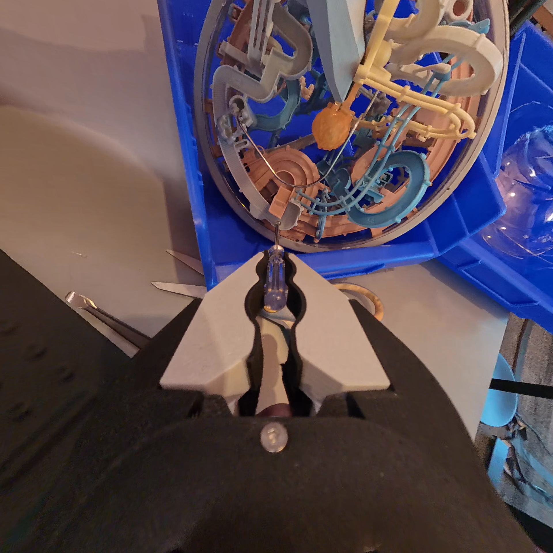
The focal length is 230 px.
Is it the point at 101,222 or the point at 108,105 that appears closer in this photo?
the point at 101,222

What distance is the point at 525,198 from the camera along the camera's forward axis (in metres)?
0.278

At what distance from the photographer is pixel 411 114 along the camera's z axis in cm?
13.5

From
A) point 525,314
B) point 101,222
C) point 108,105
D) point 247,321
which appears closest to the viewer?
point 247,321

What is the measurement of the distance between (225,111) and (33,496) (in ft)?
0.807

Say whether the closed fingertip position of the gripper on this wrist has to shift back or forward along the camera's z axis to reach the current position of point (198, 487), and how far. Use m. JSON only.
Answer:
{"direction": "back", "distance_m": 0.110}

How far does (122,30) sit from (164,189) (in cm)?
18.0

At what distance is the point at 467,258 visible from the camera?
0.740 ft

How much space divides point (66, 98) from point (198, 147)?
118 mm

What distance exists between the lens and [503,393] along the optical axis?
3.733 feet

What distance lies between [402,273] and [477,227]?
0.282 ft

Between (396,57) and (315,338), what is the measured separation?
16.3cm

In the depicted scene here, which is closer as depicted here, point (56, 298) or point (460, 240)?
point (56, 298)

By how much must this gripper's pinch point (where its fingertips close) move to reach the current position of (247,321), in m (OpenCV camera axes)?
(-0.011, 0.031, -0.069)

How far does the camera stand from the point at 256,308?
0.106m

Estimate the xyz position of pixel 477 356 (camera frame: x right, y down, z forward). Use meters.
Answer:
(0.221, 0.088, 0.255)

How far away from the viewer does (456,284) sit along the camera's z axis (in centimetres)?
27.5

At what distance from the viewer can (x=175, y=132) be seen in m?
0.221

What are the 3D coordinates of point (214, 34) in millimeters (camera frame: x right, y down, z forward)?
(-43, -168, 161)

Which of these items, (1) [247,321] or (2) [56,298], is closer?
(1) [247,321]

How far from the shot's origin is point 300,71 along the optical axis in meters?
0.144

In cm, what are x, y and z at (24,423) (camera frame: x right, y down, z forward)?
(-13.8, 8.0, 12.7)

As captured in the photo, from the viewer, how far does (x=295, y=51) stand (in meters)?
0.141

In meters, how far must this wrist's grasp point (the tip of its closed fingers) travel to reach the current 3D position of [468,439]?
0.120

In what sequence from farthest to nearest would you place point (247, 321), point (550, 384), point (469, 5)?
point (550, 384)
point (469, 5)
point (247, 321)

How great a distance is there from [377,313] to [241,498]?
201 millimetres

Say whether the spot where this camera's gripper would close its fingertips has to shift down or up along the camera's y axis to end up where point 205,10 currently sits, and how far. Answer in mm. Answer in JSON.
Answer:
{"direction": "up", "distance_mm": 242}
